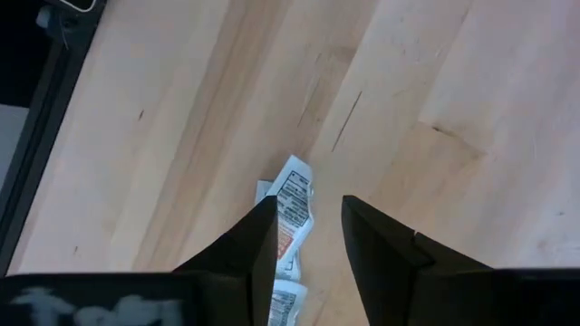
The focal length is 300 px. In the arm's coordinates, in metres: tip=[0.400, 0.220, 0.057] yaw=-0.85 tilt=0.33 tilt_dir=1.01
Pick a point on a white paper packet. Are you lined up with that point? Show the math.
White paper packet: at (288, 293)
Going straight down, the gripper lands at: (317, 190)
Error right in the picture ≈ -0.016 m
Error up in the picture ≈ -0.061 m
Picture right, in the arm's axes = (cos(yaw), sin(yaw)) = (cos(-0.85), sin(-0.85)) = (0.660, -0.751)
Picture up, in the arm's axes = (-sin(yaw), cos(yaw)) = (0.751, 0.660)
Move = error right * picture right + error up * picture up = -0.016 * (0.660, -0.751) + (-0.061) * (0.751, 0.660) = (-0.056, -0.028) m
New position = tip + move = (0.400, 0.220) + (-0.056, -0.028) = (0.344, 0.192) m
Distance to move = sqrt((-0.056)^2 + (-0.028)^2) = 0.063 m
Lined up (within 0.02 m)? 0.063 >= 0.02, so no
